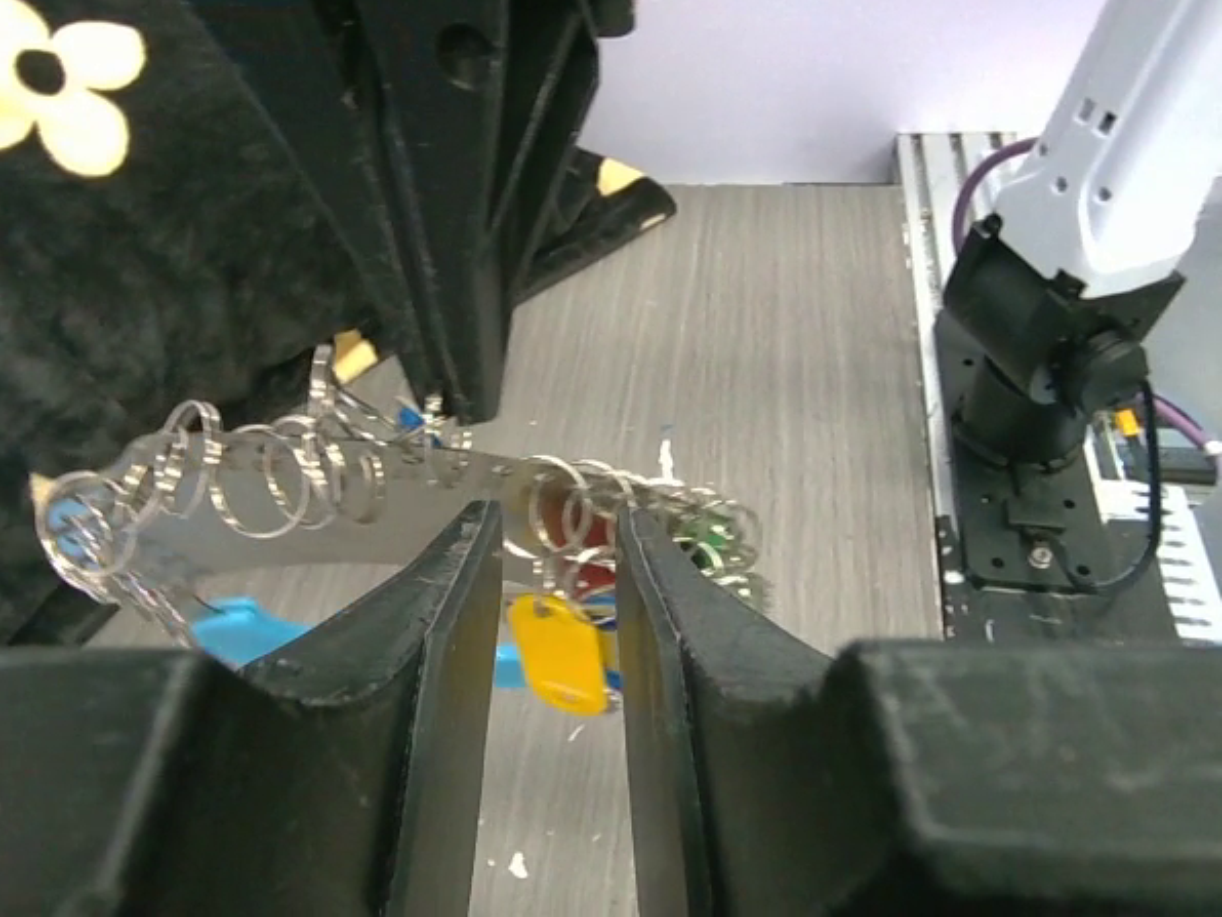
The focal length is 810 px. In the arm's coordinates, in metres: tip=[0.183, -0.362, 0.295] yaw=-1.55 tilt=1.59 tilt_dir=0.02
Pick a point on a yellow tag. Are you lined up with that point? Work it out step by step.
Yellow tag: at (558, 641)
Where the gripper would land if lowered vertically: (581, 608)
Gap right in the image ≈ -0.008 m
Gap up in the image ≈ 0.001 m
Image right, in the arm's axes = (cos(yaw), sin(yaw)) = (cos(-1.55), sin(-1.55)) = (0.021, -1.000)
Image up, in the arm's axes = (-sin(yaw), cos(yaw)) = (1.000, 0.021)
Move = gap right · image right + gap up · image up = -0.008 · (0.021, -1.000) + 0.001 · (1.000, 0.021) = (0.001, 0.008) m
Goal = tip + move = (0.183, -0.362) + (0.001, 0.008) = (0.184, -0.354) m
Length of the move = √(0.001² + 0.008²) = 0.008 m
Lined up (within 0.02 m)? 0.008 < 0.02, so yes
